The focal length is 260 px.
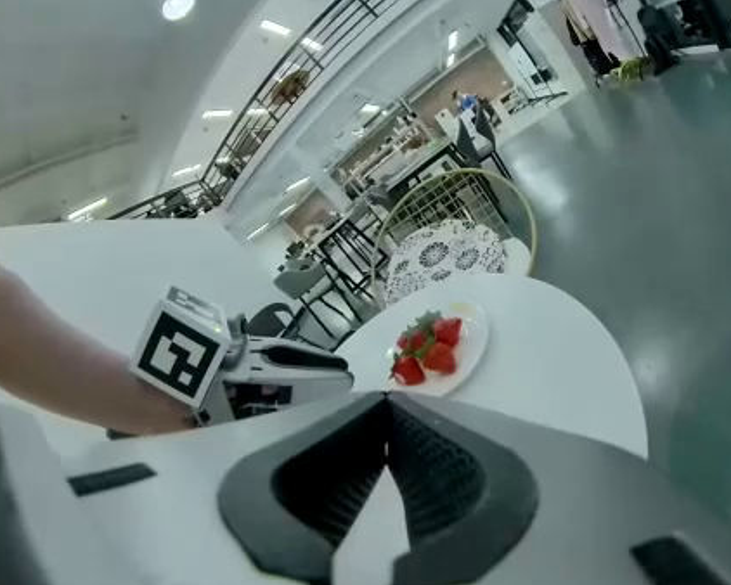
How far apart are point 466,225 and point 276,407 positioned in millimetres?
744

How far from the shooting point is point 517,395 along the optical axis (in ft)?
0.596

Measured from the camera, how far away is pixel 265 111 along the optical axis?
429.8cm

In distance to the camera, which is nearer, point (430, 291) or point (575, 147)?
point (430, 291)

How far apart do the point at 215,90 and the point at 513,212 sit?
5.566m

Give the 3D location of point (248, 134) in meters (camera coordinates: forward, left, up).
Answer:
(4.611, 2.457, 3.168)

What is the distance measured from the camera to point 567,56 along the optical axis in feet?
7.387

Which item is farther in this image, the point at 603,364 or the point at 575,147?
the point at 575,147

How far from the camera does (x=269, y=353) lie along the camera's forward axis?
27.7 cm

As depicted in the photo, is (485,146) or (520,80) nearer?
(485,146)

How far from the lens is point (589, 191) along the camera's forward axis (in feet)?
4.629

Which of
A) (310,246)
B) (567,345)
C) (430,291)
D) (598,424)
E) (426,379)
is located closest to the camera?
(598,424)

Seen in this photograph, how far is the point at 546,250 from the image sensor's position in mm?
1455

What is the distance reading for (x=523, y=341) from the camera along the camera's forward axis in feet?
0.693

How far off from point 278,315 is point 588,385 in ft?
7.868

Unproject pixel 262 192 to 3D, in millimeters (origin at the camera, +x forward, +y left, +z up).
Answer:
(5110, 2189, 2045)

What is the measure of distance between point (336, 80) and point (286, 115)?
1.065 m

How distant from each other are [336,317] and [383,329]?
7.900 ft

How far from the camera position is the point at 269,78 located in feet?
12.693

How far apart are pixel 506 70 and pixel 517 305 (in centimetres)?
667.4

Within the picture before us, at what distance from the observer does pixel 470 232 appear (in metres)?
0.757

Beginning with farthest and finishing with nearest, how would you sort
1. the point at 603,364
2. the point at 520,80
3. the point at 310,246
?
the point at 520,80 → the point at 310,246 → the point at 603,364

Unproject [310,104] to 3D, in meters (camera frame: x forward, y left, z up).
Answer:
(3.819, 1.002, 3.182)
